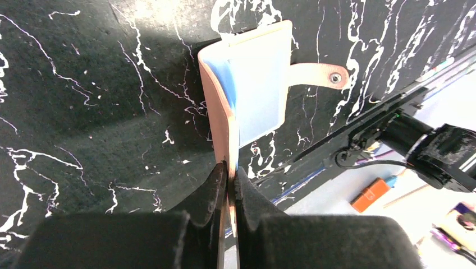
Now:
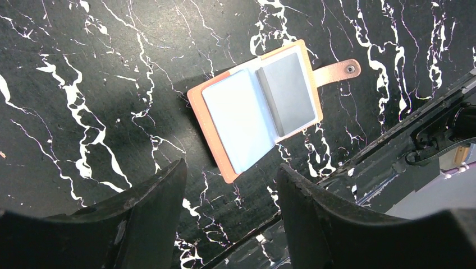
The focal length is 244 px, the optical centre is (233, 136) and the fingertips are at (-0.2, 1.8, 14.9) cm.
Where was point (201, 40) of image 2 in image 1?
out of view
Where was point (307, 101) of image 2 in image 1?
[275, 108]
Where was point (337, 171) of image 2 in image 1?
[274, 170]
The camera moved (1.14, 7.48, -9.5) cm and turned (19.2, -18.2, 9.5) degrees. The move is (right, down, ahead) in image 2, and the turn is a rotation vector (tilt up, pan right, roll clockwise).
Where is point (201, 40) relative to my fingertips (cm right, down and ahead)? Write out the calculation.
In image 1: out of view, so can't triangulate
Depth by eye ≈ 24.3 cm
Right of the camera = (x - centre x) × depth / focal length = (201 - 233) × 24.3 / 244 = -3.2 cm
Down from the camera = (y - centre y) × depth / focal length = (40 - 136) × 24.3 / 244 = -9.6 cm
From the fingertips = (right, down, depth) - fingertips = (-3.2, -9.6, 24.3) - (-0.2, 1.8, 14.9) = (-3.0, -11.4, 9.4) cm
Would the fingertips close on that exact spot? no
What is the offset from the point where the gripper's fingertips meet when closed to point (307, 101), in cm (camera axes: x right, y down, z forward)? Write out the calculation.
In image 1: (275, 108)
Lens distortion: small
Without the rotation = (275, 108) rotated by (-19.2, 18.2, -9.5) degrees = (365, 178)
Shift in y = 178 - 101 = 77 px
Pixels from centre = 178 - 136 = 42 px
Depth = (focal length × move down - pixels from centre × move ahead) / shift = (244 × 7.48 - 42 × (-9.5)) / 77 = (1825.12 - (-399)) / 77 = 2224.12 / 77 = 28.9 cm
Right of the camera = (x - centre x) × depth / focal length = (307 - 233) × 28.9 / 244 = 8.8 cm
Down from the camera = (y - centre y) × depth / focal length = (101 - 136) × 28.9 / 244 = -4.1 cm
From the fingertips = (right, down, depth) - fingertips = (8.8, -4.1, 28.9) - (-0.2, 1.8, 14.9) = (9.0, -5.9, 14.0) cm
Would the fingertips close on that exact spot? no
